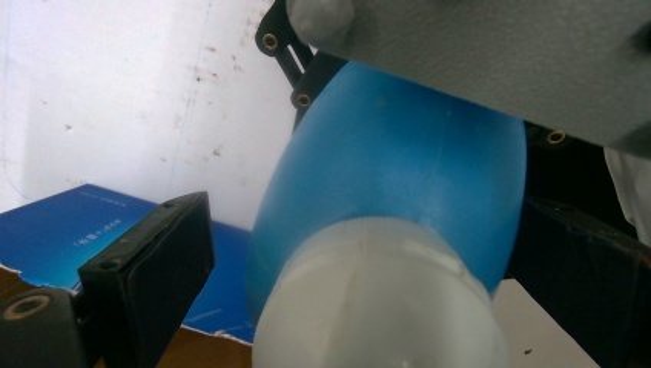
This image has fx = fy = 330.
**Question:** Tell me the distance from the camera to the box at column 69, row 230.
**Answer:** About 274 mm.

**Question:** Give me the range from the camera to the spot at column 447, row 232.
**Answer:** About 87 mm.

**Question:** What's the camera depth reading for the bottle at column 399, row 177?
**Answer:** About 86 mm.

